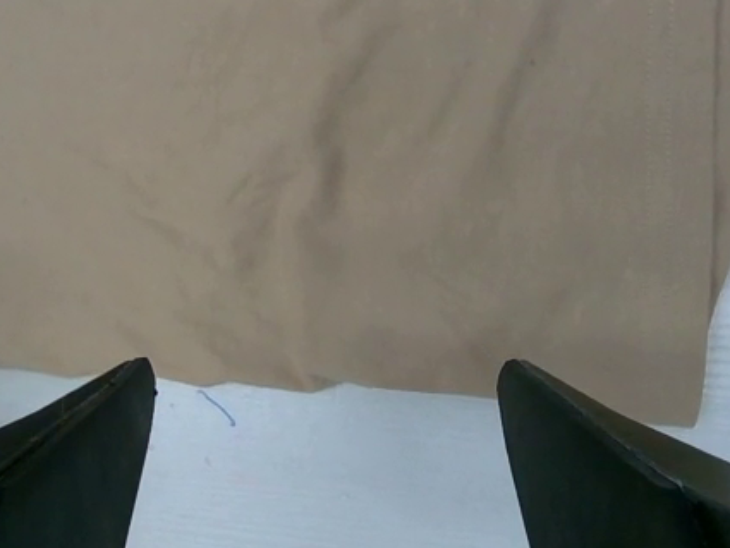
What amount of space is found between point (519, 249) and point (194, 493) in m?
0.20

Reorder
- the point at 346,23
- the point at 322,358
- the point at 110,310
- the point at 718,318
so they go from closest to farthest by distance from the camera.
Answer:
the point at 718,318, the point at 346,23, the point at 322,358, the point at 110,310

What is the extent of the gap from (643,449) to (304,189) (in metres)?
0.21

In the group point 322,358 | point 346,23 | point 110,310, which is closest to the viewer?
point 346,23

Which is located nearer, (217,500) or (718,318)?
(718,318)

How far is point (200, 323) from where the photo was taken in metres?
0.31

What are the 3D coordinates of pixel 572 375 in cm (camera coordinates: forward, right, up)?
(26.9, 8.1, -4.0)

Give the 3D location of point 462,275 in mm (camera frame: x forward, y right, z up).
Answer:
(275, 39, -1)

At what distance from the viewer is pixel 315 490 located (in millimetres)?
311

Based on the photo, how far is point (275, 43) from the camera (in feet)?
0.93

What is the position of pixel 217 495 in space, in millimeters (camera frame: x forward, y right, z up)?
(327, -73, -109)

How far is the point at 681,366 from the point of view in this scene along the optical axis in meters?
0.26

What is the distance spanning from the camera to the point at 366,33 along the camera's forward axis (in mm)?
272

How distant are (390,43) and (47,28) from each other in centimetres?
16.9

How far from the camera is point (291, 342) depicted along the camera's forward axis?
0.988ft

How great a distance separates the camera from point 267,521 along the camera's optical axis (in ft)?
1.05

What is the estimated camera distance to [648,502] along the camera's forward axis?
8.1 centimetres

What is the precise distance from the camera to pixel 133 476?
130 millimetres

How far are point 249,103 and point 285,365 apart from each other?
4.56 inches

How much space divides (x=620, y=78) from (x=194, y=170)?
0.18m

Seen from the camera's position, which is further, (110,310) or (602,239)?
(110,310)

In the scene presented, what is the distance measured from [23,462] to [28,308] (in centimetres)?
28.8

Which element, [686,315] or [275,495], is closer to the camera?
[686,315]
